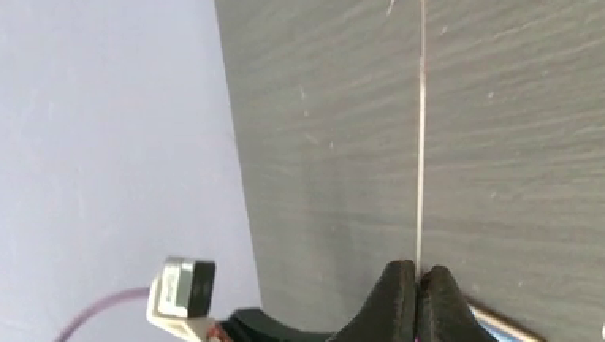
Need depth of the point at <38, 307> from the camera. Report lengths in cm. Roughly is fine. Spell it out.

eighty-three centimetres

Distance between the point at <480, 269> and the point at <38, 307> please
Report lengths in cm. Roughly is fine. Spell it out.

sixty-one centimetres

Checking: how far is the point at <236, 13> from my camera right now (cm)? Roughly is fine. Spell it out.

seventy-four centimetres

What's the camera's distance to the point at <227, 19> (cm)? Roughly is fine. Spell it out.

seventy-eight centimetres

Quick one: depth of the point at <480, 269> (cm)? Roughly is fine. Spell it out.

thirty-seven centimetres

